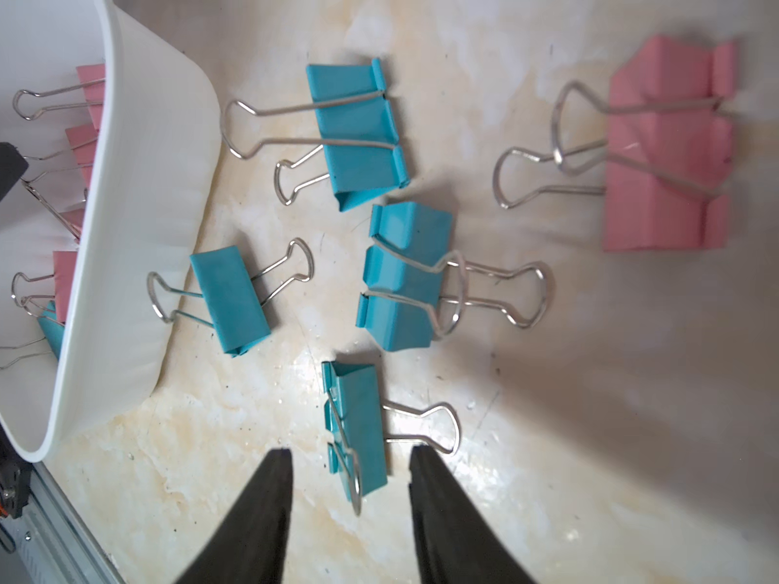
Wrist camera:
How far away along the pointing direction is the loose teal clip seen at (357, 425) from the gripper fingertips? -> 3.7 cm
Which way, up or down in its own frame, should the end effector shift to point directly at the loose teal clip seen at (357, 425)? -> Down
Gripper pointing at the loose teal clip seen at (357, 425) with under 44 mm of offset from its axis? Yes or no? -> Yes
